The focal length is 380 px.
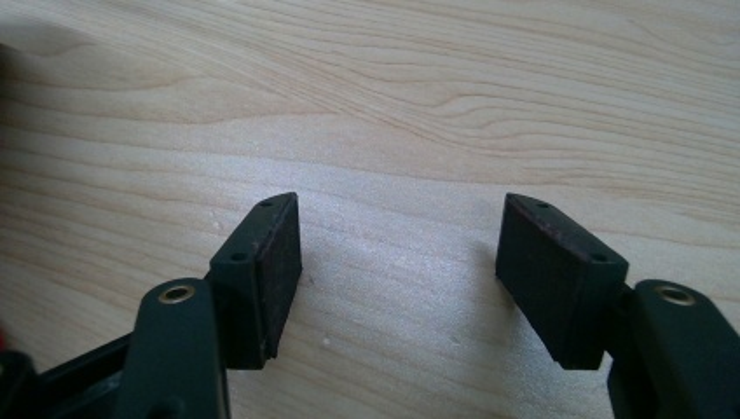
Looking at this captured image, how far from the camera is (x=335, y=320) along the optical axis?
10.1 centimetres

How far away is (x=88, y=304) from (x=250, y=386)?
52 millimetres

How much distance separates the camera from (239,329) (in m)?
0.068

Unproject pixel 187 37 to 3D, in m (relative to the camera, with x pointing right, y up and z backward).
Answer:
(-0.076, 0.071, -0.157)

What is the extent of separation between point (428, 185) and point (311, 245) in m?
0.041

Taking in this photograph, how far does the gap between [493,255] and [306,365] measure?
0.060 m

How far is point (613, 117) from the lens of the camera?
13.7cm

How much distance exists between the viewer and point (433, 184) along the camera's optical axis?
4.80 inches

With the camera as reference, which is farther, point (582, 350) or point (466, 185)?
point (466, 185)

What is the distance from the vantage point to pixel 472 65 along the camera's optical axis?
14.9 cm

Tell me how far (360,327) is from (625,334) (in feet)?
0.193

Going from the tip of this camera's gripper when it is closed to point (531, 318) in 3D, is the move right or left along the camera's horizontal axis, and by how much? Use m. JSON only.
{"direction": "right", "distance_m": 0.026}

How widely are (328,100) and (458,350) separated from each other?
9.5 cm

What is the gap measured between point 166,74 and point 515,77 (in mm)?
135

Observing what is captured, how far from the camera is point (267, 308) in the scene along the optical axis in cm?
7.0

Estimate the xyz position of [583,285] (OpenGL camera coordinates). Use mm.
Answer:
(38, -13, -66)

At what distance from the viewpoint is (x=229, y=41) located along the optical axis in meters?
0.156

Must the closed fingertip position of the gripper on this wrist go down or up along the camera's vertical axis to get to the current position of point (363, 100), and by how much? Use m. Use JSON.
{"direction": "up", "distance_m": 0.047}

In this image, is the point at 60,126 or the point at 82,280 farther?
the point at 60,126

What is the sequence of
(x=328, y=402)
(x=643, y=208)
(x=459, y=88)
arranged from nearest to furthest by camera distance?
(x=328, y=402), (x=643, y=208), (x=459, y=88)

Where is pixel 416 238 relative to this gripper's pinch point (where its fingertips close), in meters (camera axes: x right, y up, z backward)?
(0.005, -0.002, 0.000)

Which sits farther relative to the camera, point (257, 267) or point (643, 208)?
point (643, 208)

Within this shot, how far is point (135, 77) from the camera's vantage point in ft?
0.476

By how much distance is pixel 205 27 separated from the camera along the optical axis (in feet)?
0.526

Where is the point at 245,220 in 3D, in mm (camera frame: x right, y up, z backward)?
(-26, -2, -81)

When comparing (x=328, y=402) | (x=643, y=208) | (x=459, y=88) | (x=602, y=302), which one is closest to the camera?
(x=602, y=302)

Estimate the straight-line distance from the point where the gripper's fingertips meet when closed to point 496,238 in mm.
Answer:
29
